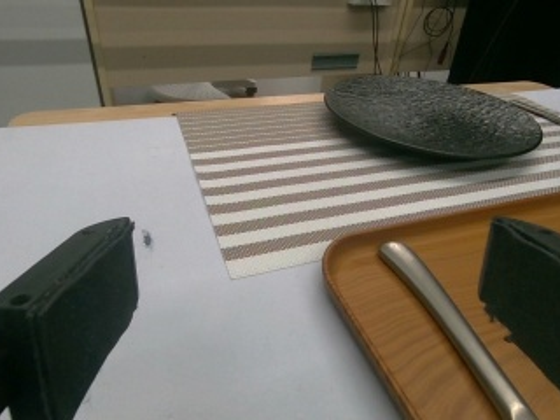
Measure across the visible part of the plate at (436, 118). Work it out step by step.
Real size ≈ 20.0 cm
Edges: (324, 96), (540, 139)
Size in the image = √((540 − 324)² + (139 − 96)²) = 220 px
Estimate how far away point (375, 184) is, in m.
0.298
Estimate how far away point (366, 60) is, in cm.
158.1
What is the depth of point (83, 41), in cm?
118.4
